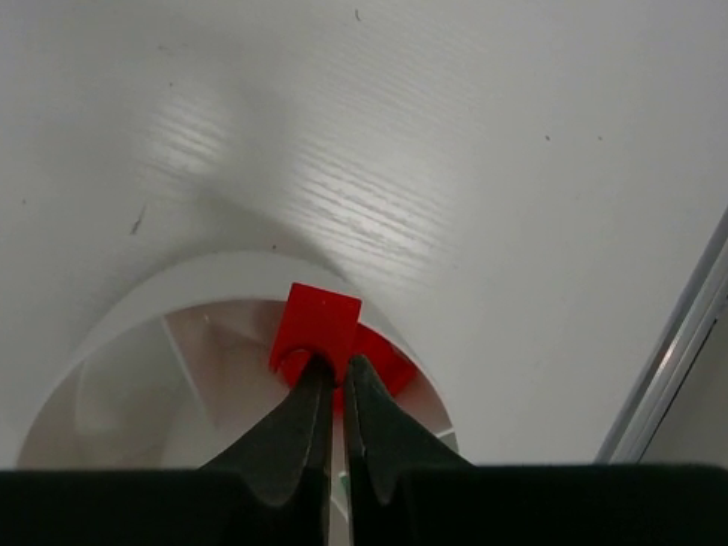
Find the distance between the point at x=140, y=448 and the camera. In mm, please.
259

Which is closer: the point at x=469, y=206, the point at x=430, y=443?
point at x=430, y=443

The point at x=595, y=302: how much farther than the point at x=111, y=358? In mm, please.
59

